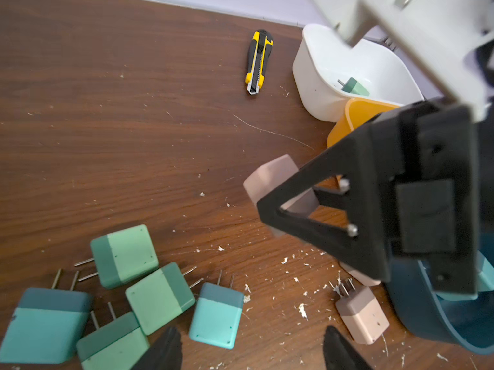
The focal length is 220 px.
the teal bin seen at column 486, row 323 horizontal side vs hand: right
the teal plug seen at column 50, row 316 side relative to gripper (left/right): left
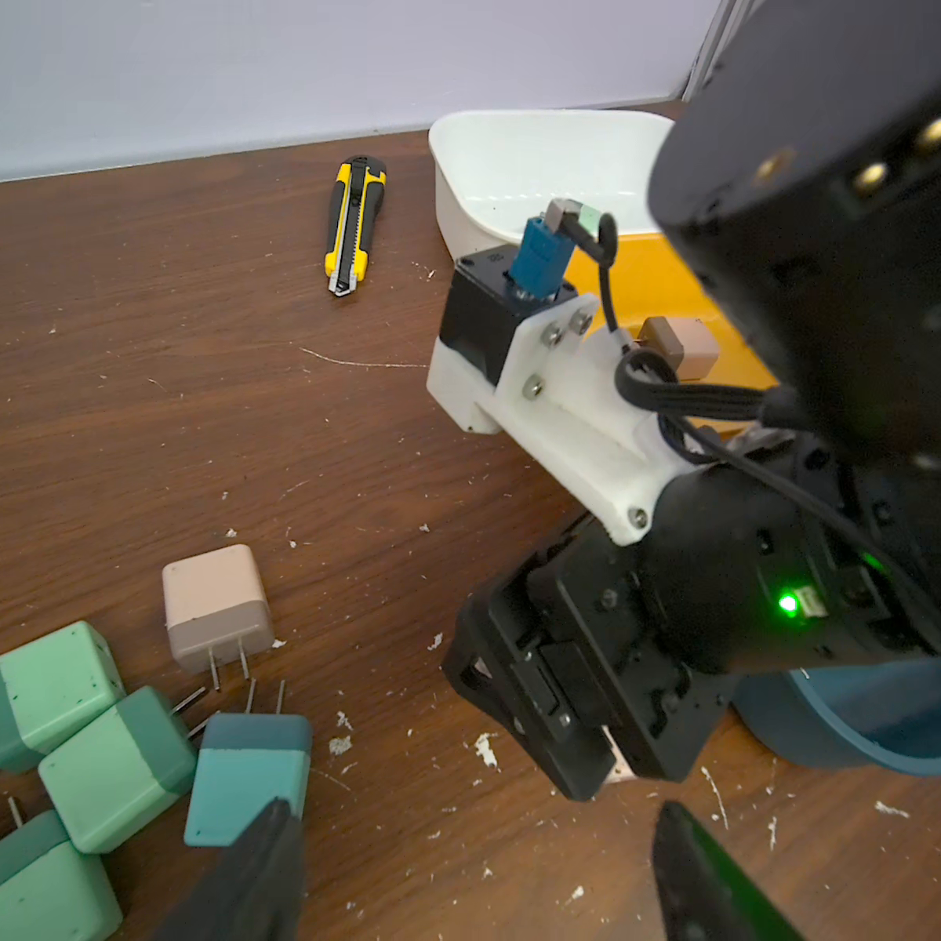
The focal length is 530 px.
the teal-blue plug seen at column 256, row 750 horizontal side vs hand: left
